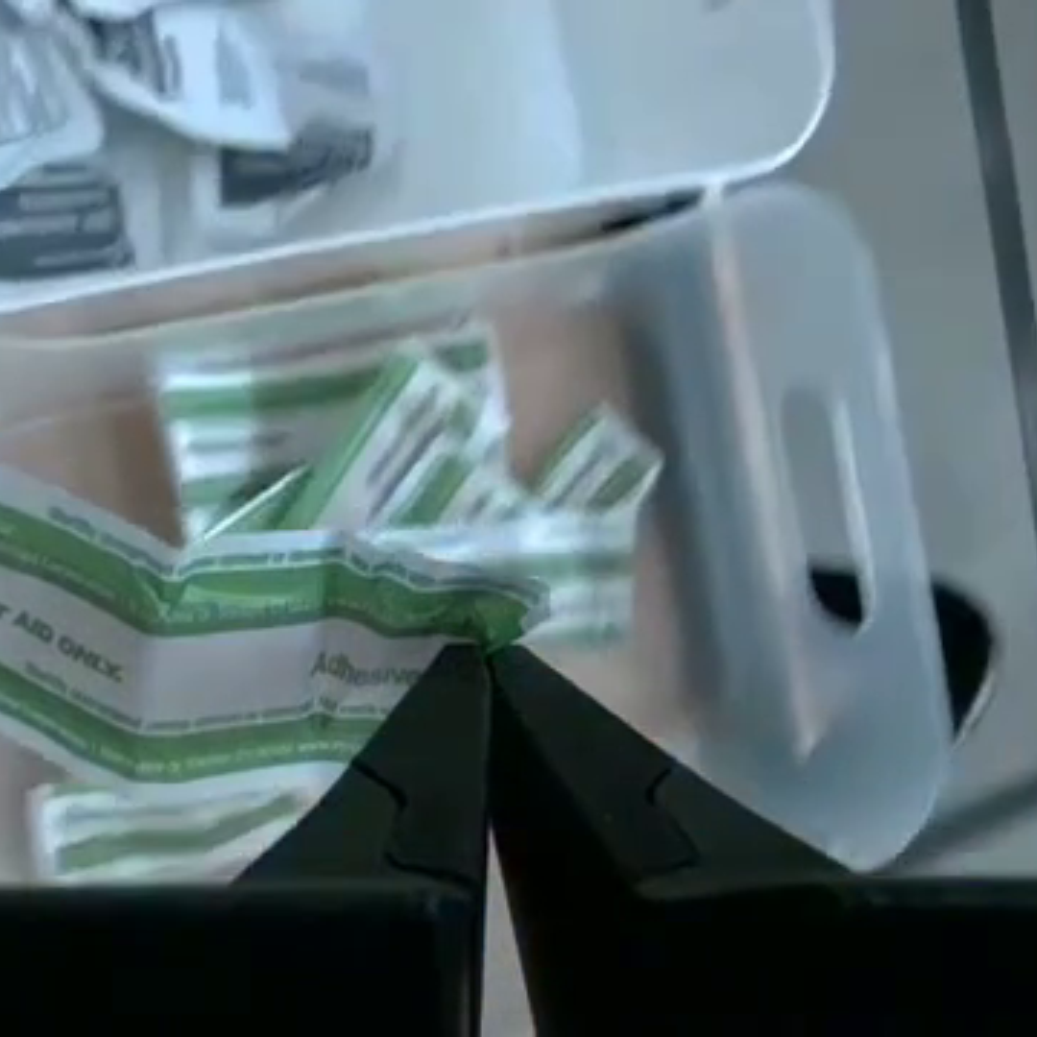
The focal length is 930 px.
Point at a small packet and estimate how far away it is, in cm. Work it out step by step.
Pixel: (180, 67)
Opposite edges: (93, 74), (277, 74)
Apparent size = 277 − 93 = 184 px
Actual size ≈ 4.1 cm
Depth = focal length × actual size ÷ apparent size = 930 × 4.1 ÷ 184 = 20.7 cm
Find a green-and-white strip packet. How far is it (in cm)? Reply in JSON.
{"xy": [252, 413], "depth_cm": 21.5}
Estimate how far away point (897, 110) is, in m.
1.41
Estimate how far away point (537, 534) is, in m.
0.23
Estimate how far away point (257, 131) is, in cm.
20.4
